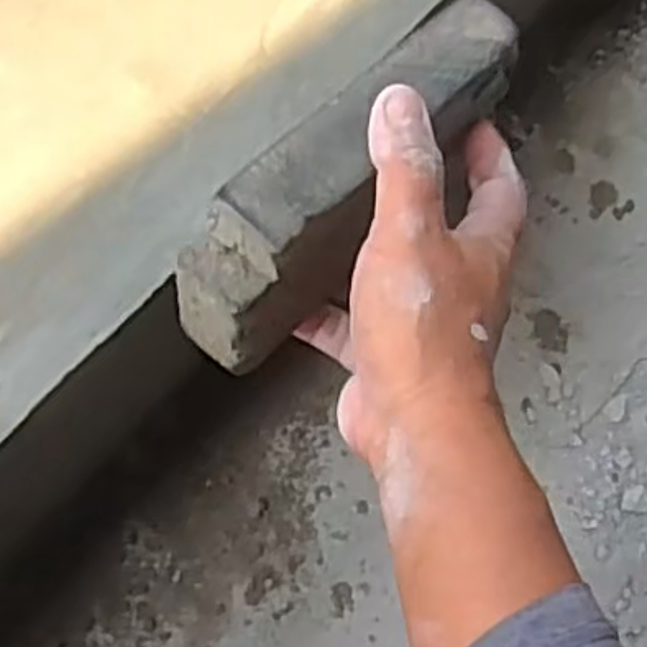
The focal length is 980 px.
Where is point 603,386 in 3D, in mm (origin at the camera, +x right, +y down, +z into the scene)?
(177, 40, 599)

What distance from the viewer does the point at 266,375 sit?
0.584m

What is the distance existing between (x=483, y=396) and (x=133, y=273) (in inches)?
5.89

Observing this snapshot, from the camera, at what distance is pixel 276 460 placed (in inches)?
23.25

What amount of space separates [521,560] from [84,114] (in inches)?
9.51

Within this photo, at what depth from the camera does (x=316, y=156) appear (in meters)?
0.362

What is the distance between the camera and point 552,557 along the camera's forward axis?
0.320 meters

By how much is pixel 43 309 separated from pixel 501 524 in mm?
197

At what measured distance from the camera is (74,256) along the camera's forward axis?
40.0 cm

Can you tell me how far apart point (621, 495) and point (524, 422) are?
0.248 ft

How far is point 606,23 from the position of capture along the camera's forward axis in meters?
0.608

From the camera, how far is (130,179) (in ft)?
1.332

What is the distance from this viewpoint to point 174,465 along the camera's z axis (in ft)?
1.907

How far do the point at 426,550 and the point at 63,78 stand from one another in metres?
0.233

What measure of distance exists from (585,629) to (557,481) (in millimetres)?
291

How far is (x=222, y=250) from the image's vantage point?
360mm

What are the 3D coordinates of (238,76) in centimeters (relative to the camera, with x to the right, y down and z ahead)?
(-3.1, -9.6, 41.1)

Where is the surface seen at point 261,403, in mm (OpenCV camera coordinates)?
(-34, 48, 586)
